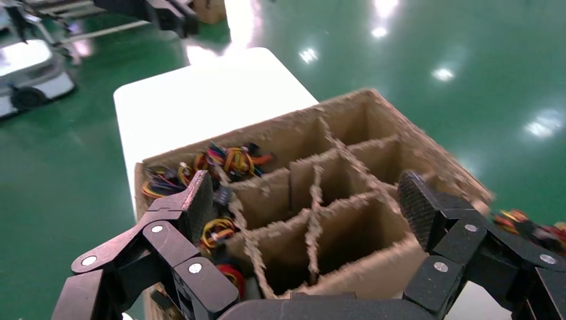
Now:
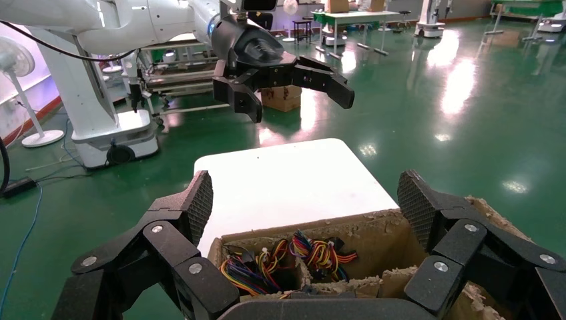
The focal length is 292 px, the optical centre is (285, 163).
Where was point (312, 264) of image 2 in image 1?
[229, 168]
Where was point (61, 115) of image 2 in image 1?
out of view
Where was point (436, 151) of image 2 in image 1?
[370, 48]
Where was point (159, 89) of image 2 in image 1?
[49, 9]
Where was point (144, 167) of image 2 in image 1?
[63, 108]
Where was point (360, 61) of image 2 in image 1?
out of view
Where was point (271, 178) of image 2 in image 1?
[199, 98]
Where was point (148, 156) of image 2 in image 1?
[64, 95]
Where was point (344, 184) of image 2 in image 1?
[271, 93]
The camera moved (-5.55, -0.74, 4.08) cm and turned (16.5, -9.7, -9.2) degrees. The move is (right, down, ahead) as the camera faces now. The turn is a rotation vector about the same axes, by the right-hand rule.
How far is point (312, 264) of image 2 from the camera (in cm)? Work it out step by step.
Match in image 1: (229, 168)
Lens distortion: small
Corrected for the turn = (229, 168) rotated by (-16.5, 9.7, 9.2) degrees = (271, 248)
Disparity in x = 271 - 312 = -41 px
Pixels from centre = 271 - 285 = -14 px
Depth = (focal length * move right - pixels from centre * move ahead) / disparity = (292 * (-5.55) - (-14) * 4.08) / (-41) = (-1620.6 - (-57.12)) / (-41) = -1563.48 / (-41) = 38.1 cm
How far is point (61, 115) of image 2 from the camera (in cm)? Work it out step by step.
Match in image 1: out of view, so can't triangulate
Depth ≈ 338.3 cm
